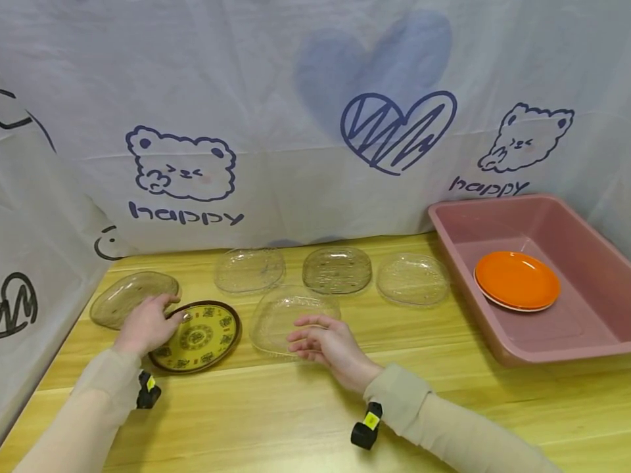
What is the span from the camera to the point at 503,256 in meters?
0.627

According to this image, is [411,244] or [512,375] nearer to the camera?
[512,375]

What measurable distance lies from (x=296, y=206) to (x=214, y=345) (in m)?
0.313

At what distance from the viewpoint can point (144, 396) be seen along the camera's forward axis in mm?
468

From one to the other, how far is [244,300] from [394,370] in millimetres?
351

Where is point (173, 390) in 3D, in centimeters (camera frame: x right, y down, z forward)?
(-21.6, 26.3, 53.2)

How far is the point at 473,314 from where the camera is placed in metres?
0.586

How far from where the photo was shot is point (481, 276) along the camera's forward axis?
24.51 inches

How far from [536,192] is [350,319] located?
543 millimetres

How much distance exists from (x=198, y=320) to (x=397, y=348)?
1.199 feet

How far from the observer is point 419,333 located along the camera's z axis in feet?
1.883

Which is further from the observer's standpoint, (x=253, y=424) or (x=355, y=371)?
(x=253, y=424)

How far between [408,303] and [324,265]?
0.198 m

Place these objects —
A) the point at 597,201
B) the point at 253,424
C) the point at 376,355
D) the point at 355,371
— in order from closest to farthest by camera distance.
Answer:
the point at 355,371
the point at 253,424
the point at 376,355
the point at 597,201

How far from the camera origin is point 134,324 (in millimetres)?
505

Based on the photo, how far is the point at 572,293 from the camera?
0.602m

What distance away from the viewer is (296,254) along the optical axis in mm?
750

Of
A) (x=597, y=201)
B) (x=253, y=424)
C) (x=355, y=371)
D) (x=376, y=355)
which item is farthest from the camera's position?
(x=597, y=201)

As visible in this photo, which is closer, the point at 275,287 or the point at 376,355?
the point at 376,355

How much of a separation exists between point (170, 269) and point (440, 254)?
58.8 centimetres

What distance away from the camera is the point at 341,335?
1.475 ft

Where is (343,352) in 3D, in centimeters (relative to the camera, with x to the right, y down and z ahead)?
(3.7, 16.8, 43.0)

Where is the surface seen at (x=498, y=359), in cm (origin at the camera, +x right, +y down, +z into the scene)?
(30.5, 22.7, 52.3)
